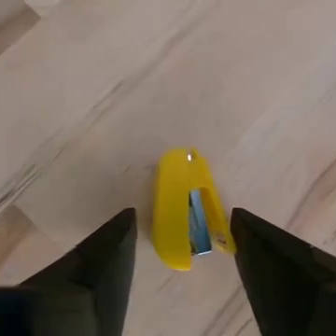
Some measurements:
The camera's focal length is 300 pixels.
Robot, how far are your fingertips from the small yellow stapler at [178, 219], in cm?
About 1.6 cm straight-line.
